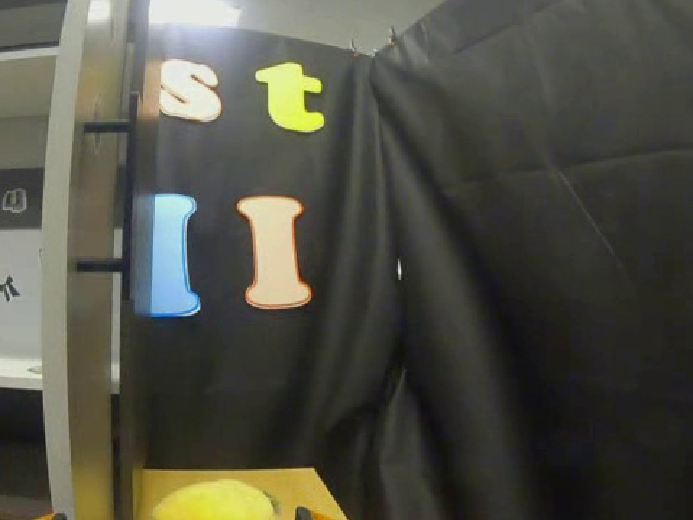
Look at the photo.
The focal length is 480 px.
- I want to know how far the point at <499, 399> is from the camera. No need to be exact. Write numbers in words.
- eighty-four centimetres
- I want to know how far the point at <55, 346> is from the camera. No need to be exact. Write numbers in words.
- twenty-two centimetres
- I want to know how far the point at <313, 38> is from the camera. No need to be exact. Write numbers in words.
- one hundred thirty-eight centimetres
- I want to know how far the point at <379, 42> is from the camera. No need to be exact. Write numbers in words.
- one hundred fifty-eight centimetres
- I want to know how far the point at <216, 458> is from the camera. No need to be exact. Write numbers in words.
- ninety-six centimetres
- I want to know how far the point at <223, 401> is from the camera. No need to be exact. Write numbers in words.
- ninety-nine centimetres
